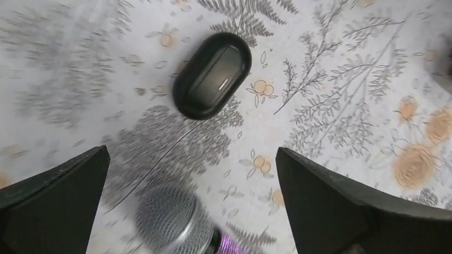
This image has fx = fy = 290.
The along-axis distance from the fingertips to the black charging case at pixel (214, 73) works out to 3 inches.
